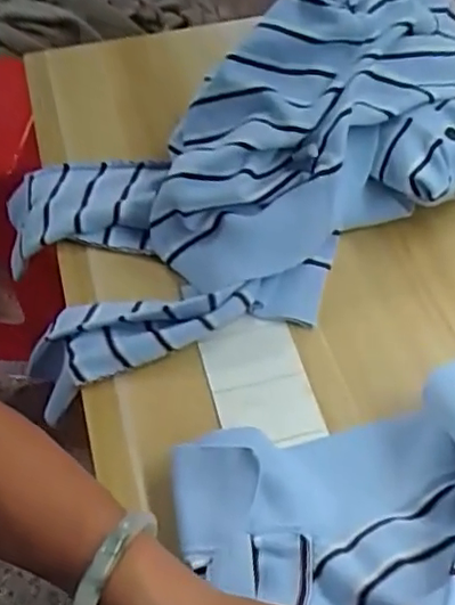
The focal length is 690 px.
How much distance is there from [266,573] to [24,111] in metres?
0.849

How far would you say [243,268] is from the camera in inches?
21.40

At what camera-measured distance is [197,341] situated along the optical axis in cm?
54.8

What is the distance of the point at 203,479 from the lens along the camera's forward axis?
449 millimetres

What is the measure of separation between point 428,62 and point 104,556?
0.498 m

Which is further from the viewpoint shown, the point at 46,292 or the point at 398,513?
the point at 46,292

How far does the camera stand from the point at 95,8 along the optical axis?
5.766ft

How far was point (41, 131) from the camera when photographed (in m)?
0.752

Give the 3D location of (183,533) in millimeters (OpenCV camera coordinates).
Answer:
(-28, 147, 437)

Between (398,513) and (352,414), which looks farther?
(352,414)

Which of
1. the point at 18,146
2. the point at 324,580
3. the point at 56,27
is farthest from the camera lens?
the point at 56,27

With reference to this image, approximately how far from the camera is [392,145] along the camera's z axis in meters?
0.593

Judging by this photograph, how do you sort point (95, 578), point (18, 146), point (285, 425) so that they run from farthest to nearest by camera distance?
point (18, 146)
point (285, 425)
point (95, 578)

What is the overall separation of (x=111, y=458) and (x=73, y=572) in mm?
145

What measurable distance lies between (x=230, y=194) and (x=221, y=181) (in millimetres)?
14

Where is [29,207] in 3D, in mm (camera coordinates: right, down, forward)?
(-185, -88, 648)

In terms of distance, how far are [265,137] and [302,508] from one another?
0.290 meters

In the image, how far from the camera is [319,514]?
443mm

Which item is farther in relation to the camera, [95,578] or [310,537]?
[310,537]

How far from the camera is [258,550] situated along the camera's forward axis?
430mm

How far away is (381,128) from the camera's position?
1.916 feet

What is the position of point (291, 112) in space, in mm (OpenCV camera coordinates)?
(52, -156, 565)

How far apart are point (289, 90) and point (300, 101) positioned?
0.60 inches
